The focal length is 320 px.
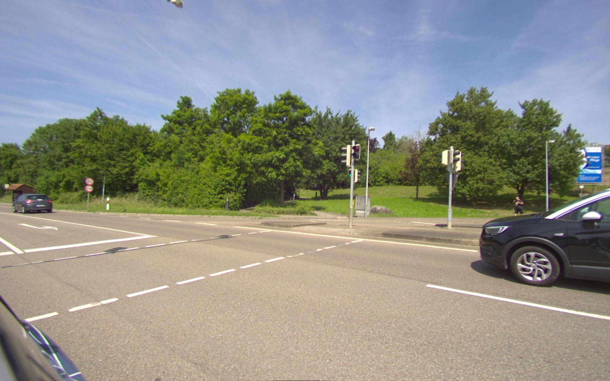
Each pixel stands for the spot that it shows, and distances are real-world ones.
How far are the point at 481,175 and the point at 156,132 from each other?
40.9 m

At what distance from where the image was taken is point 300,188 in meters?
65.9

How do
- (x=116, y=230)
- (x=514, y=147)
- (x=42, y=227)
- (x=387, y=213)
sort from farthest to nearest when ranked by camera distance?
(x=514, y=147) > (x=387, y=213) > (x=42, y=227) > (x=116, y=230)

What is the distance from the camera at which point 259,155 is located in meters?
27.8

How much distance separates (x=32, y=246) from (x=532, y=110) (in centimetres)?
3861

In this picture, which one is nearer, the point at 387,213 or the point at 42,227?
the point at 42,227

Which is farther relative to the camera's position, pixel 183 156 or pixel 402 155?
pixel 402 155

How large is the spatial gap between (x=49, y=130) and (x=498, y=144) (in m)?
70.3

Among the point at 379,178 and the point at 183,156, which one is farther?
the point at 379,178

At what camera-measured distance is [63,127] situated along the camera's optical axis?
180 feet

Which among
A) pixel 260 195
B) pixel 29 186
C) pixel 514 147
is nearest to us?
pixel 514 147

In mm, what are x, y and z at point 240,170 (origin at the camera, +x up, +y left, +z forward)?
(1779, 5886, 31195)

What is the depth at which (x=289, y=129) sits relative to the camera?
25.7 meters

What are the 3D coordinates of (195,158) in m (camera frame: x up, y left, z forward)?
(3.13, 10.87, 32.99)

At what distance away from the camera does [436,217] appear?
83.3 ft

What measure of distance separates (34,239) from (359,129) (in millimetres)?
37683

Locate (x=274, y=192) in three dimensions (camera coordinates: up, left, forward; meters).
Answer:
(-0.43, 3.40, 42.43)

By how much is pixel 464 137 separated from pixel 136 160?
122 feet

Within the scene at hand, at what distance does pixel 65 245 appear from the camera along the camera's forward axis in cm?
912

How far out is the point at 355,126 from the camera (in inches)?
1658

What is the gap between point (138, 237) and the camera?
1053 cm

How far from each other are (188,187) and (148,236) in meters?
19.9

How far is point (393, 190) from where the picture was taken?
5166 centimetres
